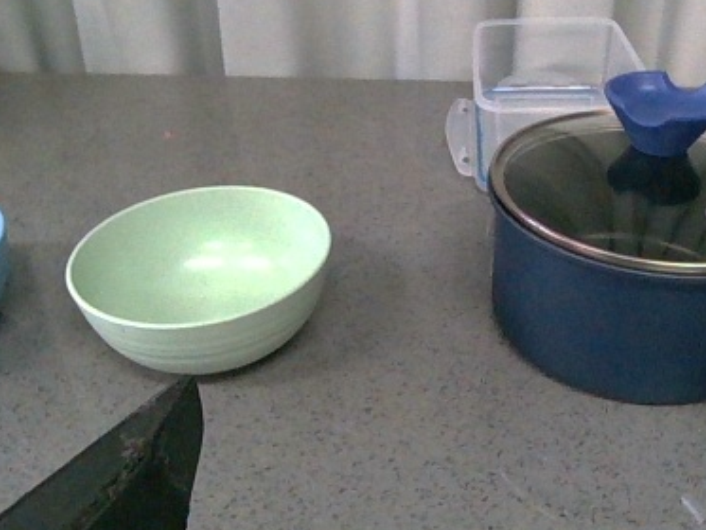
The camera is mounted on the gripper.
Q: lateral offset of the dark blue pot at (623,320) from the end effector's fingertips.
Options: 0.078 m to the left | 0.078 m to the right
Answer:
0.078 m to the right
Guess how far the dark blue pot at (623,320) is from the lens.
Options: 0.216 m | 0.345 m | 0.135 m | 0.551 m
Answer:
0.345 m
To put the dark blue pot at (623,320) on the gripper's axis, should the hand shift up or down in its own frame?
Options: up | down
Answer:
down
